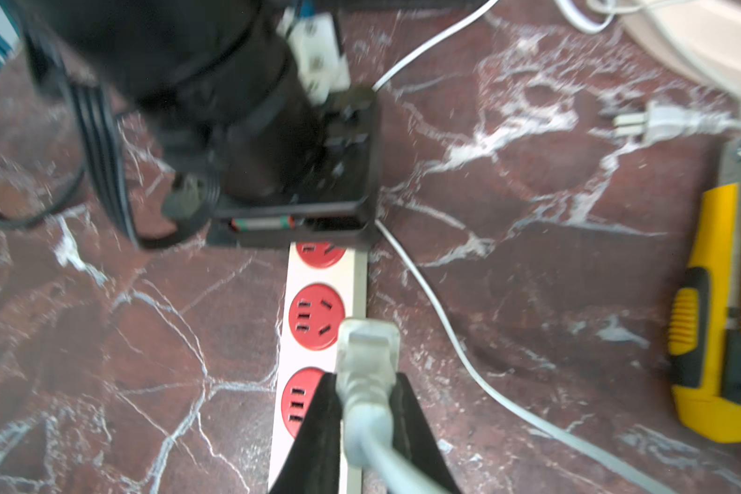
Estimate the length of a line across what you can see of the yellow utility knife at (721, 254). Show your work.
Physical span ~ 15.9 cm
Endpoints: (707, 437), (730, 141)
Span in pixels = sqrt((730 - 707)**2 + (437 - 141)**2) = 297 px
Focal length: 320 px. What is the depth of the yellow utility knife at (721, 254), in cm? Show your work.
Distance from the camera = focal length * physical span / span in pixels = 320 * 15.9 / 297 = 17.1 cm
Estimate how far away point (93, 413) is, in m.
0.236
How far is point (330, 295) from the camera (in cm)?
19.0
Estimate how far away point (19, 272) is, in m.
0.286
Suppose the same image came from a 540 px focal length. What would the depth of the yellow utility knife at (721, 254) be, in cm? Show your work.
Distance from the camera = focal length * physical span / span in pixels = 540 * 15.9 / 297 = 28.9 cm
